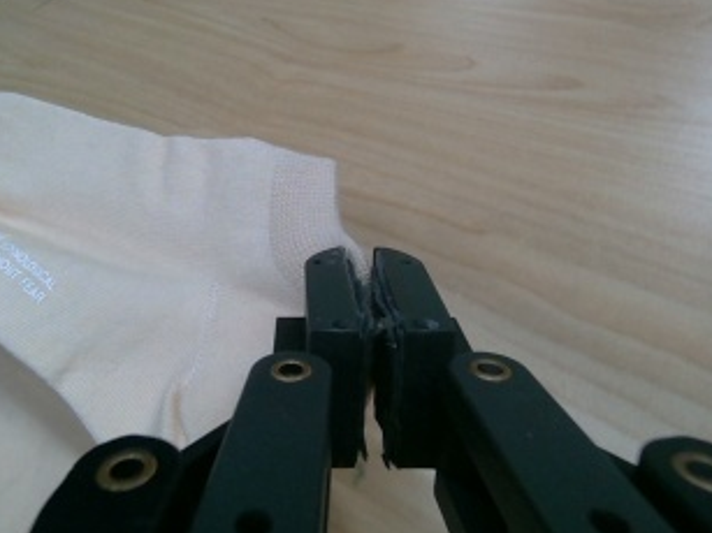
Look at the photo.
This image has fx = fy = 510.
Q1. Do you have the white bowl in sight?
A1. No

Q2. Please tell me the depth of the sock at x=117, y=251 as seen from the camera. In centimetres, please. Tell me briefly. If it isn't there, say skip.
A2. It's about 12.7cm away.

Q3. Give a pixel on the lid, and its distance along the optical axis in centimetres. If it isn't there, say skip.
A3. skip

